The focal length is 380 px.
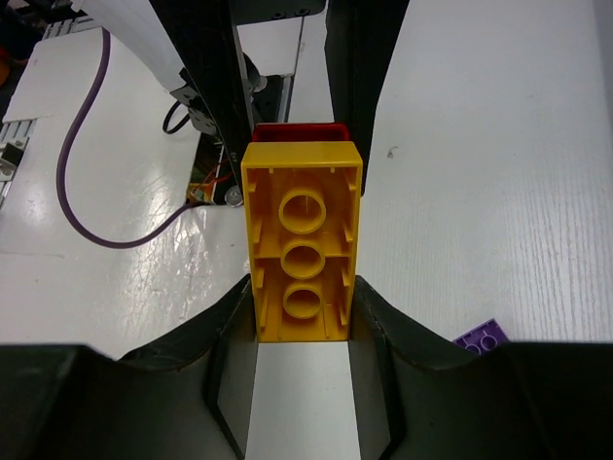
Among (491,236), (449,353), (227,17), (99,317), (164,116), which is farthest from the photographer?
(164,116)

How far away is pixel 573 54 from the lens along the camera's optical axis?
425 millimetres

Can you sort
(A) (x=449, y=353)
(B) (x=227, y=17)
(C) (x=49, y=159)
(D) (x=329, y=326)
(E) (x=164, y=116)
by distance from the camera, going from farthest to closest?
(C) (x=49, y=159) → (E) (x=164, y=116) → (D) (x=329, y=326) → (B) (x=227, y=17) → (A) (x=449, y=353)

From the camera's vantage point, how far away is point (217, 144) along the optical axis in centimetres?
52.7

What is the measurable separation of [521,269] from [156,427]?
0.381 meters

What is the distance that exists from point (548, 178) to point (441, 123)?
0.127 meters

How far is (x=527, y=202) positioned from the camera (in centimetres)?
38.3

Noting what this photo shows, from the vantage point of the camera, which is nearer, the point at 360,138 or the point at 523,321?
the point at 360,138

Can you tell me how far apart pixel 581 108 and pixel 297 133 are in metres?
0.408

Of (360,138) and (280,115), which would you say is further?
(280,115)

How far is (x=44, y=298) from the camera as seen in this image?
538 millimetres

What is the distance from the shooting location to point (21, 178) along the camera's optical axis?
2.148 feet

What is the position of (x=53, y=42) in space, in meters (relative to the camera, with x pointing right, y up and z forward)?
(-0.534, 0.396, 0.792)

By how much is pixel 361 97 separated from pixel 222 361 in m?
0.091

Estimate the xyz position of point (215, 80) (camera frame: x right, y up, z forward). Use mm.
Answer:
(-28, 45, 115)

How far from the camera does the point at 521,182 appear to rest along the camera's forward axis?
1.285 feet

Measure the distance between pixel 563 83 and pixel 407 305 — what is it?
0.299m

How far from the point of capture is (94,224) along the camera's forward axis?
0.558 meters

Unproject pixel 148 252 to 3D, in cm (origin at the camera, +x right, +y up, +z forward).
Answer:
(-21.0, -3.0, 50.7)

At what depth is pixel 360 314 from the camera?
0.354ft

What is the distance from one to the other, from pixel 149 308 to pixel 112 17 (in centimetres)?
31.9

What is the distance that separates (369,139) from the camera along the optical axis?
0.450ft

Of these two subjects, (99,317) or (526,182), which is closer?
(526,182)
